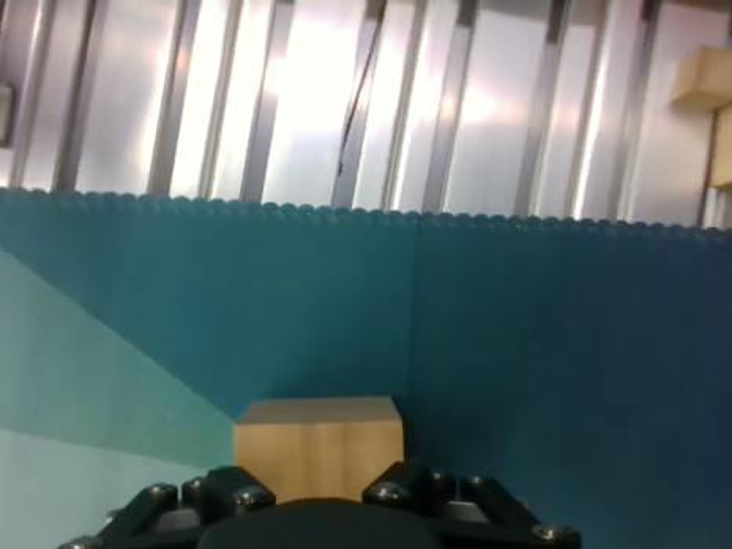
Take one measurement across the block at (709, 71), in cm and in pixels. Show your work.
Real size ≈ 2.5 cm
Edge pixels: (703, 109), (713, 48)
Size in pixels = √((713 − 703)² + (109 − 48)²) = 62 px
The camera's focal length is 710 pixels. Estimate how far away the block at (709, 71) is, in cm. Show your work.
Distance from the camera = focal length × real size ÷ size in pixels = 710 × 2.5 ÷ 62 = 28.6 cm
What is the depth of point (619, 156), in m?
0.315
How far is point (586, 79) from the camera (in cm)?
31.5
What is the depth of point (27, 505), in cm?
30.5
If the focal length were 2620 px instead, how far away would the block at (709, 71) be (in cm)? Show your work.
Distance from the camera = focal length × real size ÷ size in pixels = 2620 × 2.5 ÷ 62 = 105.6 cm
